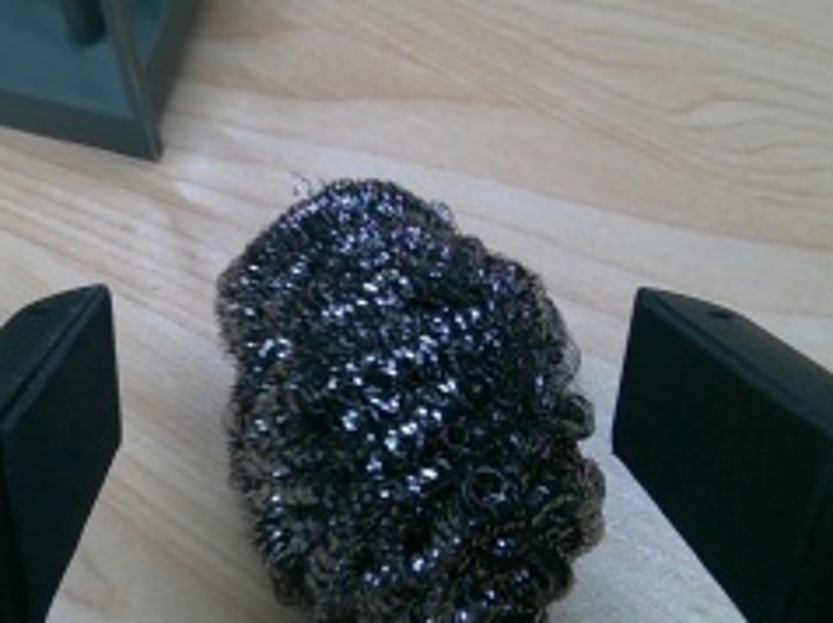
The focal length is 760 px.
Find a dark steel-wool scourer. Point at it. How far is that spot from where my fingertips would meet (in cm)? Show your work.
Where the fingertips would meet: at (367, 355), depth ≈ 11.2 cm
Dark steel-wool scourer: at (411, 411), depth ≈ 9.5 cm
Ahead = object depth - fingertip depth = 9.5 - 11.2 = -1.7 cm
Right of the fingertips ≈ 0.4 cm
Down from the fingertips ≈ 0.6 cm
Straight-line distance = sqrt(ahead^2 + right^2 + down^2) = sqrt((-1.7)^2 + 0.4^2 + 0.6^2) = 1.8 cm
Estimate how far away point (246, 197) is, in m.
0.168
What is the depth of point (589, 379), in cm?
14.7
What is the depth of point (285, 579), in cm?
10.2
